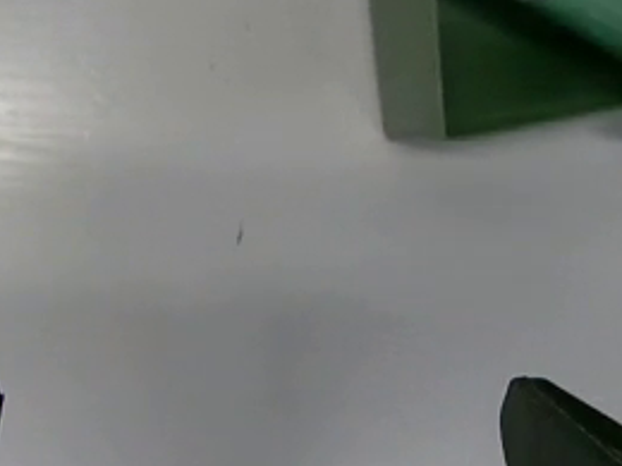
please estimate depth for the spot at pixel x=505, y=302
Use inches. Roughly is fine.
I'd say 14 inches.

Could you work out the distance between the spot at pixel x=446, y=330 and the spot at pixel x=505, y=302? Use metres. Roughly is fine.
About 0.03 metres, straight-line.

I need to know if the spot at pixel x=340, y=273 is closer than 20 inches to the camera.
Yep

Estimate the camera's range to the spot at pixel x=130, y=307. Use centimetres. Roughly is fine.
Close to 33 centimetres.

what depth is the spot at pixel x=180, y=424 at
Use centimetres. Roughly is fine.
Maybe 33 centimetres.

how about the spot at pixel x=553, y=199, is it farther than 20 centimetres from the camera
Yep

